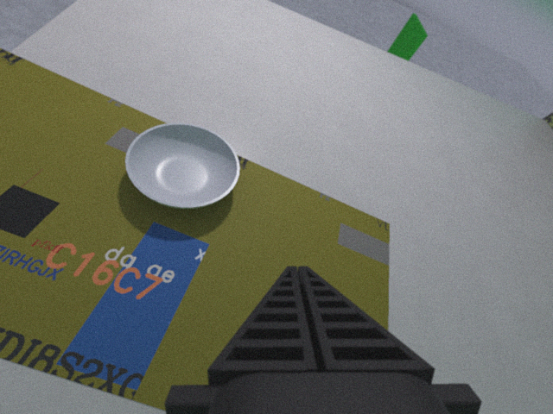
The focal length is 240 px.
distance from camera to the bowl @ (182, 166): 12 inches
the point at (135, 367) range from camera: 8 inches
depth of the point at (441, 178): 19 inches
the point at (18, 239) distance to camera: 9 inches
